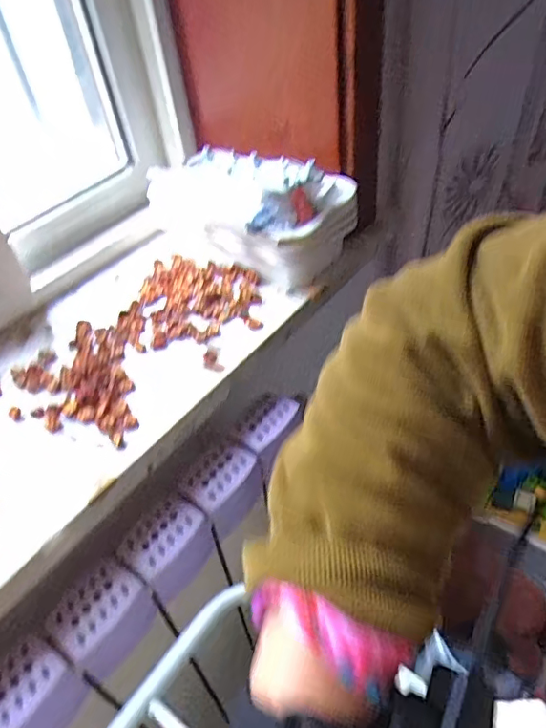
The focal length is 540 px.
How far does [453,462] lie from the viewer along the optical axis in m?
0.239

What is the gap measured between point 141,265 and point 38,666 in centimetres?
44.7

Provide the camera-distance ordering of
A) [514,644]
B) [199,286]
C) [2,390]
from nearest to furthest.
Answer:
[2,390] → [199,286] → [514,644]

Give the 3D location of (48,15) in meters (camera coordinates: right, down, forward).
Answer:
(-0.295, -0.457, 0.707)

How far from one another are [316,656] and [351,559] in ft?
0.122

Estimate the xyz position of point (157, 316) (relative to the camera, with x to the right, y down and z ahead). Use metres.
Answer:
(-0.132, -0.054, 0.613)

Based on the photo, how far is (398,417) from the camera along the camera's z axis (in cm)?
23.4

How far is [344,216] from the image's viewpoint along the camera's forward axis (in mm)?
625

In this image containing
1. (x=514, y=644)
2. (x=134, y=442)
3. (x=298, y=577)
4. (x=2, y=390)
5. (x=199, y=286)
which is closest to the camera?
(x=298, y=577)

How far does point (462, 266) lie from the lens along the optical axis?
252 mm

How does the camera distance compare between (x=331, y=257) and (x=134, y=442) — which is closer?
(x=134, y=442)

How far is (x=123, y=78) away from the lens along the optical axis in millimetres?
669

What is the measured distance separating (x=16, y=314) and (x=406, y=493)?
1.726ft

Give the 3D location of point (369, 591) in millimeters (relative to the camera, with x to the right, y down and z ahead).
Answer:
(38, 88, 209)

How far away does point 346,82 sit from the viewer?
1.817 feet

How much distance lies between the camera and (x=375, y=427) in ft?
0.774

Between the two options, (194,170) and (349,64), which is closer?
(349,64)

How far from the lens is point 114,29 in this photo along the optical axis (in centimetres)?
63.8

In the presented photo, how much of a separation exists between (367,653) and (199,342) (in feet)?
1.376

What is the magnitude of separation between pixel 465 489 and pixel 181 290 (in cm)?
47.1

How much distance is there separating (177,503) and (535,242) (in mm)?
400

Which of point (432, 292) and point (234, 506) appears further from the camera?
point (234, 506)

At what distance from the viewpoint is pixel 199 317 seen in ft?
1.970
